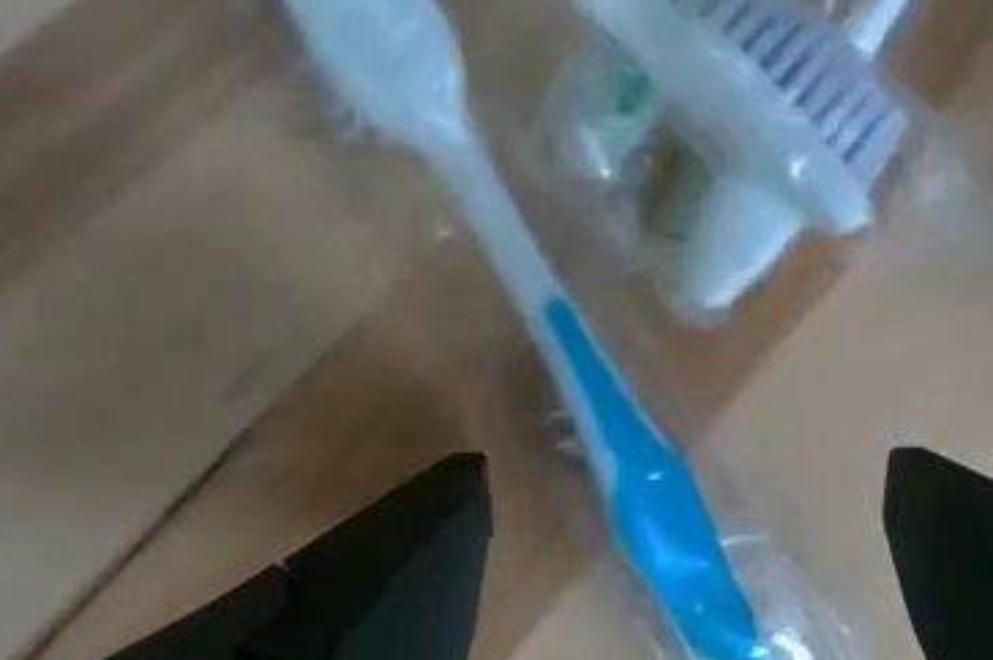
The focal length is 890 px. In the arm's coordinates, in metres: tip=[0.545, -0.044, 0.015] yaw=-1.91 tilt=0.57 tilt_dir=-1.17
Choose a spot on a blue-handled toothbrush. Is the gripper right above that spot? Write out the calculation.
Blue-handled toothbrush: at (642, 481)
Where the gripper would land: (704, 479)
Gap right in the picture ≈ -0.009 m
Gap up in the picture ≈ 0.000 m
Picture right, in the arm's axes = (cos(yaw), sin(yaw)) = (cos(-1.91), sin(-1.91)) = (-0.333, -0.943)
Picture up, in the arm's axes = (-sin(yaw), cos(yaw)) = (0.943, -0.333)
Move = gap right * picture right + gap up * picture up = -0.009 * (-0.333, -0.943) + 0.000 * (0.943, -0.333) = (0.003, 0.008) m
Target = tip + move = (0.545, -0.044) + (0.003, 0.008) = (0.548, -0.036) m
Distance to move = sqrt(0.003^2 + 0.008^2) = 0.009 m
Lined up (within 0.02 m)? 0.009 < 0.02, so yes
